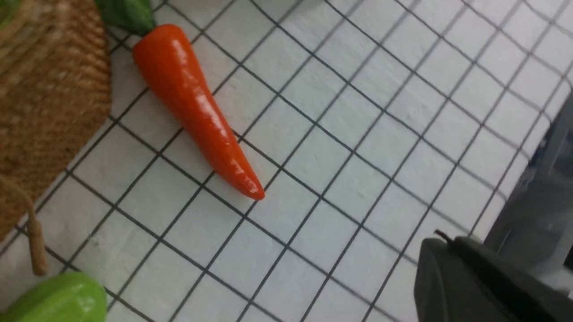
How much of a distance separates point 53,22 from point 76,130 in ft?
0.308

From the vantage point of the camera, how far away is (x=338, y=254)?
1.022 feet

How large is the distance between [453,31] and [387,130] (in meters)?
0.123

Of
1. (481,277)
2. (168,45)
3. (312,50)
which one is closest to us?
(481,277)

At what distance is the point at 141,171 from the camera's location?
0.302 metres

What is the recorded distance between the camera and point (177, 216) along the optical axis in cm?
30.0

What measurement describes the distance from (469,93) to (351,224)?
16.4 cm

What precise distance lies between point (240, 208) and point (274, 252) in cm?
4.2

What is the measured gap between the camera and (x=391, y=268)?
316 mm

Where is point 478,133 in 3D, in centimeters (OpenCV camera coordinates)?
(16.5, -2.9, 35.5)

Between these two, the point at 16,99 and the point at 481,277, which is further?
the point at 16,99

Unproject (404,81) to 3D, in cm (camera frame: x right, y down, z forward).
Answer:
(10.1, -7.4, 35.6)

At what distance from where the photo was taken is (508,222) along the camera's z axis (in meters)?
0.353

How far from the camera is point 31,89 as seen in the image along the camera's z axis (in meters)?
0.197

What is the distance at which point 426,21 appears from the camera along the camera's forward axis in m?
0.375

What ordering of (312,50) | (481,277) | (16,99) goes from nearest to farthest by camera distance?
1. (481,277)
2. (16,99)
3. (312,50)

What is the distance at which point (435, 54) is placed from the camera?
0.368 m

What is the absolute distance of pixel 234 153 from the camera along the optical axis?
0.939 ft

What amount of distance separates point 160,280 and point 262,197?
9.3cm

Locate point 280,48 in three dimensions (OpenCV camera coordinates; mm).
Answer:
(-8, -99, 343)

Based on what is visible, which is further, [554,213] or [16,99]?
[554,213]

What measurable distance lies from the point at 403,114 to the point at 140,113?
21.5 centimetres
